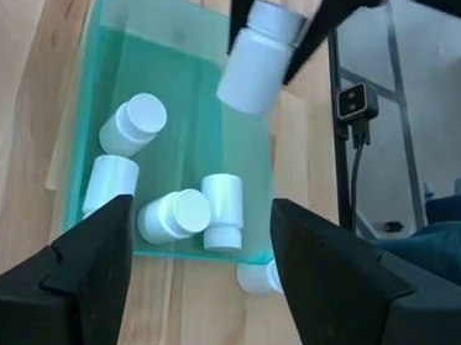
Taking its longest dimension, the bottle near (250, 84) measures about 6.9 centimetres.
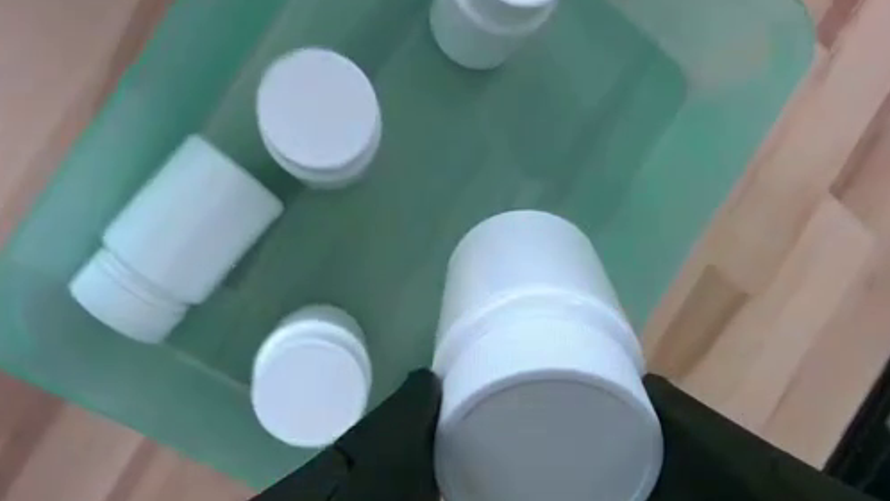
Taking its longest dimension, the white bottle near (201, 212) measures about 7.1 centimetres.
